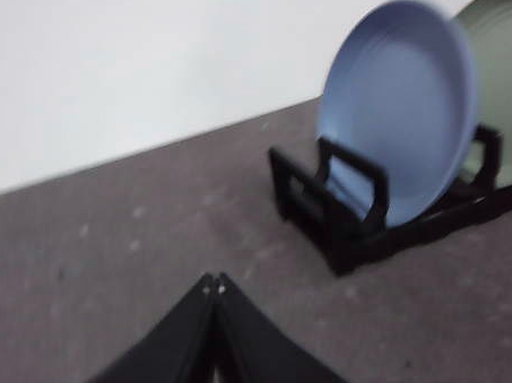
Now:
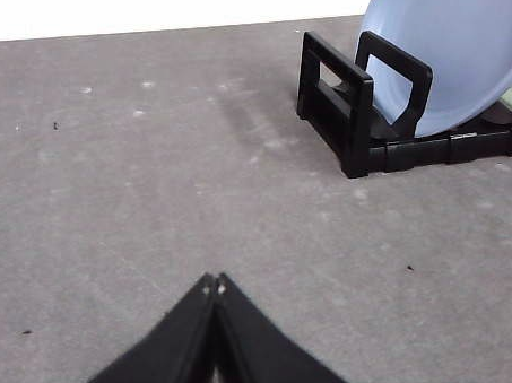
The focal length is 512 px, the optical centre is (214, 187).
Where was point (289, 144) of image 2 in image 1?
[278, 250]
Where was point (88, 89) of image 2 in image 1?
[86, 229]
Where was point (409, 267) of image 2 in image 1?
[408, 364]
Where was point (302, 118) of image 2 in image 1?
[285, 218]
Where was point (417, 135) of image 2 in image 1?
[390, 225]
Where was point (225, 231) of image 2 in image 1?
hidden
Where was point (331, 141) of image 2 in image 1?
[315, 241]
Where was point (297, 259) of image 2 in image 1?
hidden
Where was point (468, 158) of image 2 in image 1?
[442, 234]
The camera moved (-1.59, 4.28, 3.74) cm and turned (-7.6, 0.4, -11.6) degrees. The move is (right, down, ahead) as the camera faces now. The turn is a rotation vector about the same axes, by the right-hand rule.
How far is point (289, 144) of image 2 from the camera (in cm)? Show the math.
Same point in image 1: (278, 250)
Lens distortion: small
Corrected for the turn = (278, 250) rotated by (7.6, -0.4, 11.6) degrees = (267, 193)
Parallax in y = 193 - 144 = 49 px
Pixels from centre = 193 - 187 = 6 px
Depth = (focal length × move down - pixels from centre × move ahead) / parallax = (512 × 4.28 - 6 × 3.74) / 49 = (2191.36 - 22.44) / 49 = 2168.92 / 49 = 44.3 cm
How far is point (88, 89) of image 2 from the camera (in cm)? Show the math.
Same point in image 1: (86, 229)
Lens distortion: small
Corrected for the turn = (86, 229) rotated by (7.6, -0.4, 11.6) degrees = (83, 134)
Parallax in y = 134 - 89 = 45 px
Pixels from centre = 134 - 187 = -53 px
Depth = (focal length × move down - pixels from centre × move ahead) / parallax = (512 × 4.28 - (-53) × 3.74) / 45 = (2191.36 - (-198.22)) / 45 = 2389.58 / 45 = 53.1 cm
